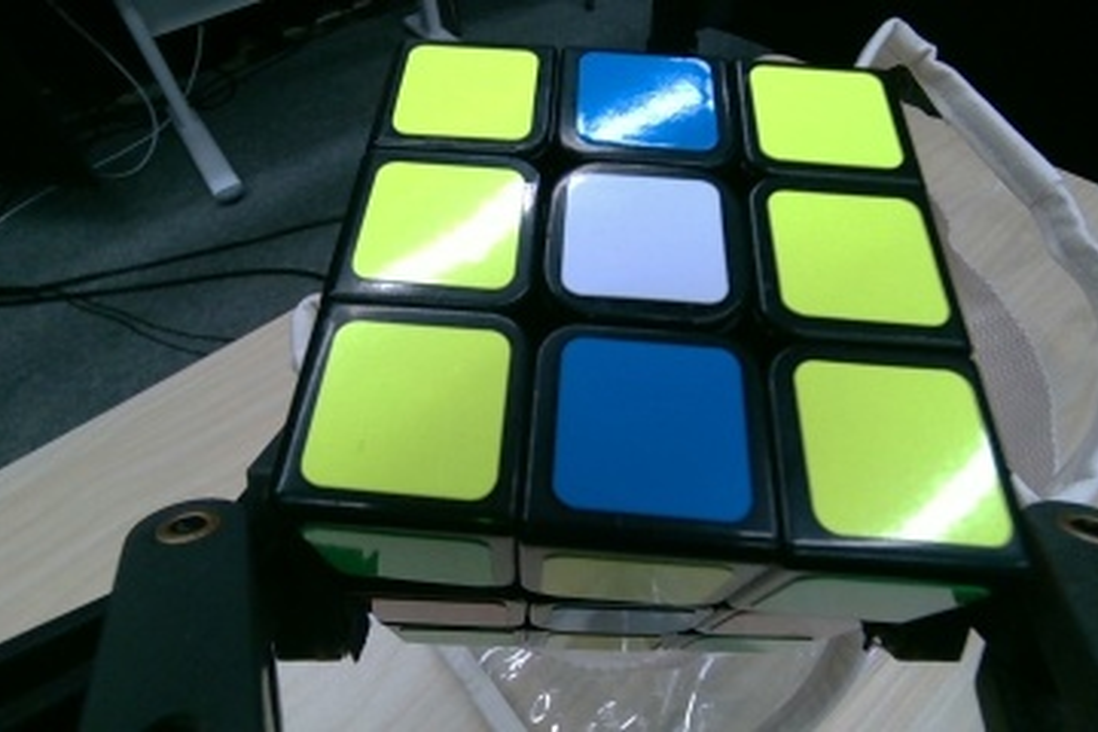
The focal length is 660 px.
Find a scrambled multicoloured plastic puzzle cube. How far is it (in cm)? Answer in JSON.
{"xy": [642, 443], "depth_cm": 6.5}
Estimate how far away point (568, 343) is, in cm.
7.1
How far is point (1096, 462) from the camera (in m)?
0.160
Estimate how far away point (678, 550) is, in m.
0.062
